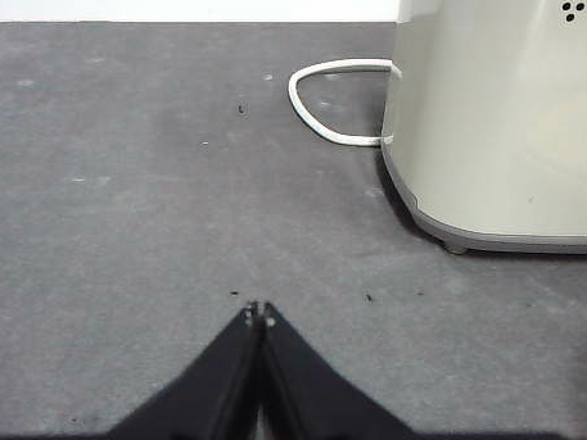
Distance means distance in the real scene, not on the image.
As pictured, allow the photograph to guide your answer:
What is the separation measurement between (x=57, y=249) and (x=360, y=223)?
0.187 m

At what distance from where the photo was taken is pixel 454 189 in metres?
0.318

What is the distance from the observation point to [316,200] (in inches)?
15.48

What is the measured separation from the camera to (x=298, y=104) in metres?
0.517

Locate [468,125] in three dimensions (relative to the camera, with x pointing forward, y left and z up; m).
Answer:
(0.297, -0.087, 0.048)

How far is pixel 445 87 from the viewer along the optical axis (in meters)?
0.298

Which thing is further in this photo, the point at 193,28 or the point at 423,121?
the point at 193,28

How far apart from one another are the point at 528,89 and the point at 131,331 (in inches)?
8.76

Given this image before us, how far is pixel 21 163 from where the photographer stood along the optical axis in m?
0.424

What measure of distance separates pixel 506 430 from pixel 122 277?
0.672ft

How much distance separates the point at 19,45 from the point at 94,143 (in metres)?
0.285

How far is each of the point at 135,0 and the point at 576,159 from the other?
0.595 metres

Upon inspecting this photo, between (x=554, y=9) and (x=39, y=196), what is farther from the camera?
(x=39, y=196)

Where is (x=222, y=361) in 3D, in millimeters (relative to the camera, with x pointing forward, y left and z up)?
(101, 12, -25)

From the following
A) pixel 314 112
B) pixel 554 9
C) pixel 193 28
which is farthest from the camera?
pixel 193 28

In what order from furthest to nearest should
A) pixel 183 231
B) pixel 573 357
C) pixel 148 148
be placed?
pixel 148 148, pixel 183 231, pixel 573 357

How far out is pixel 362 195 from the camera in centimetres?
40.1

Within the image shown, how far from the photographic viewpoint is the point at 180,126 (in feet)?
1.586

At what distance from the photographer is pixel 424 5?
0.309 meters

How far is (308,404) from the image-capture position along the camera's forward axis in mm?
87

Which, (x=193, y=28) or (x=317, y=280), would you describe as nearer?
(x=317, y=280)

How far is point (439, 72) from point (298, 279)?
0.435 feet

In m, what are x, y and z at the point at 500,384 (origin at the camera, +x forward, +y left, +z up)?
(0.272, -0.093, -0.074)
